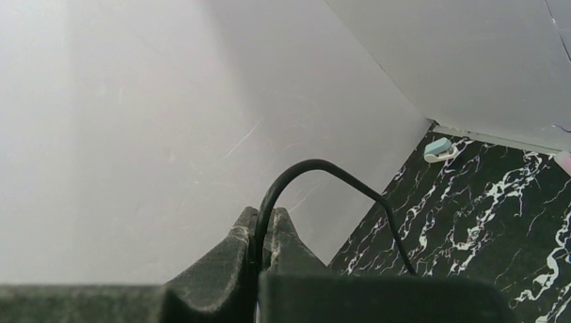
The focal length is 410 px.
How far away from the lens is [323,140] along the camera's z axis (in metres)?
0.871

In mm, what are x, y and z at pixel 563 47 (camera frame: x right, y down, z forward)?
(355, -146, 516)

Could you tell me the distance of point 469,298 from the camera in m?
0.032

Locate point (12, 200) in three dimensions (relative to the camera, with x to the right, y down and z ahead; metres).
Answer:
(-0.440, 0.063, 0.652)

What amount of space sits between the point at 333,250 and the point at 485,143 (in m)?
0.386

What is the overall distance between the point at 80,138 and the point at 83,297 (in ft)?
2.372

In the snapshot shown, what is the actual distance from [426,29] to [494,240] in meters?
0.365

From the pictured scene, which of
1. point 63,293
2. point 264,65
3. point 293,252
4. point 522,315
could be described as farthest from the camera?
point 264,65

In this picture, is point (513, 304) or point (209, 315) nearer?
point (209, 315)

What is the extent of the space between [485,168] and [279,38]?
1.507ft

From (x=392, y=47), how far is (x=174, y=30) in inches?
16.26

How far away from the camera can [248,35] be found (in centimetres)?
76.2

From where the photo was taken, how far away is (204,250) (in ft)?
2.649

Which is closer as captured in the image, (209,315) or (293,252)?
(209,315)

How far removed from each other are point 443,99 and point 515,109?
0.162 metres

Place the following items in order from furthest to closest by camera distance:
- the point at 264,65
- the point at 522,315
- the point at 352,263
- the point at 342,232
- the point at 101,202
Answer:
the point at 342,232 > the point at 352,263 > the point at 264,65 > the point at 101,202 > the point at 522,315

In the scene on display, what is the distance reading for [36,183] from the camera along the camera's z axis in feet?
2.172

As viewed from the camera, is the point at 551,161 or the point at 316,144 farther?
the point at 316,144

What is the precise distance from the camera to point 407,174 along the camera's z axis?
89.6 cm

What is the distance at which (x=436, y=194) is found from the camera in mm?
802

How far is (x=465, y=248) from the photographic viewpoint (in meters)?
0.682

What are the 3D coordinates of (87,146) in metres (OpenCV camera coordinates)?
(-0.333, -0.026, 0.683)

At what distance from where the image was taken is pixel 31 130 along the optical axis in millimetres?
645
